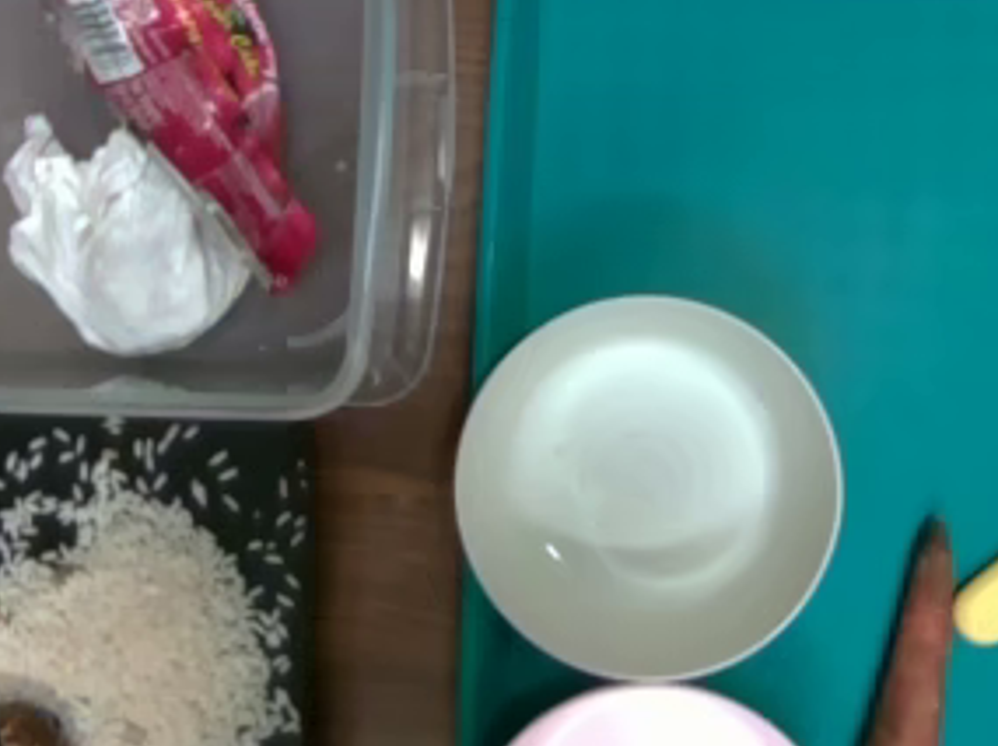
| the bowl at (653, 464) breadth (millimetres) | 126 |
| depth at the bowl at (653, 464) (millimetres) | 398 |
